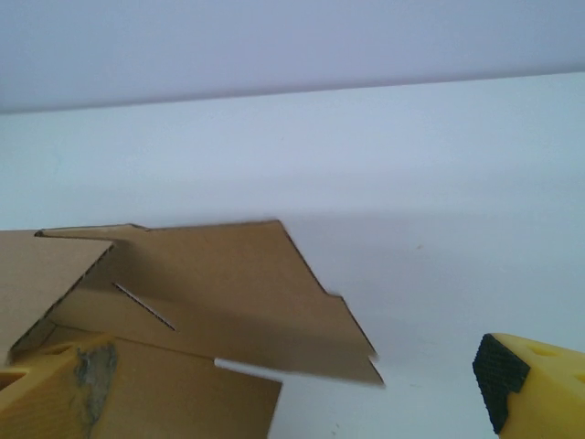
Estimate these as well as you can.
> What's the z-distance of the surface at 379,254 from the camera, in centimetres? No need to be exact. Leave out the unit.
32
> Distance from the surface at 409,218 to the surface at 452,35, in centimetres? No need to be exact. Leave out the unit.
26
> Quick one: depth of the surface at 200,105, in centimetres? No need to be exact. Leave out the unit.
56
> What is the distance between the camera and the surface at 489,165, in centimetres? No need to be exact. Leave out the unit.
37
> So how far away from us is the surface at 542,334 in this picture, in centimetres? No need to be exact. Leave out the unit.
26
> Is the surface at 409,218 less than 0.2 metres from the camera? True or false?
false
